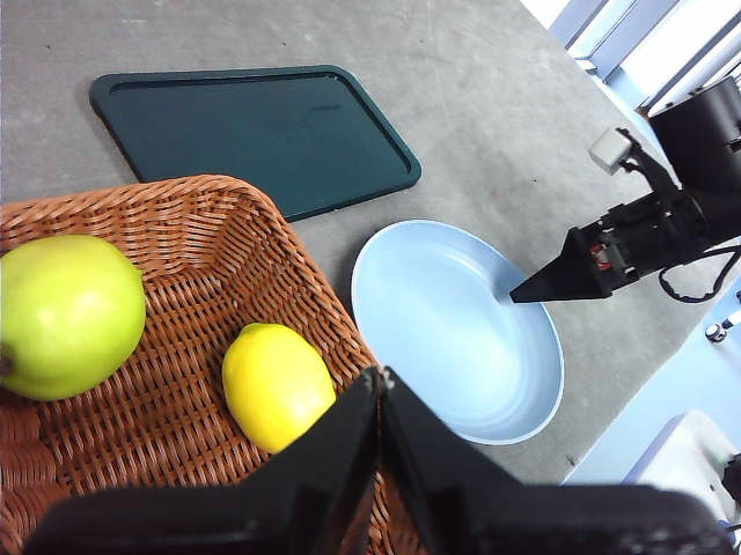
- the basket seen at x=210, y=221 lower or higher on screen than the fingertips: Higher.
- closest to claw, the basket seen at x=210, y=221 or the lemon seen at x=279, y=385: The lemon.
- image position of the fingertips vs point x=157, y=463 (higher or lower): Higher.
